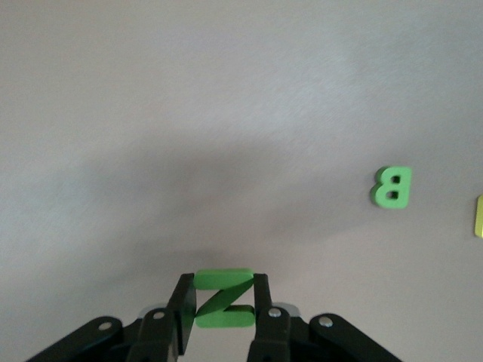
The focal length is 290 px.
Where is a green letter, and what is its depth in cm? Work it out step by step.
Location: (389, 194)
Endpoints: (388, 207), (392, 166)
Size in the image = sqrt((392 - 388)^2 + (207 - 166)^2) = 41 px
Actual size: about 3.0 cm
Depth = focal length * actual size / size in the image = 290 * 3.0 / 41 = 21.2 cm
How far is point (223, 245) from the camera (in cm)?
22.8
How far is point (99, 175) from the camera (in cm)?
21.9
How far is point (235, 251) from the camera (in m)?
0.228
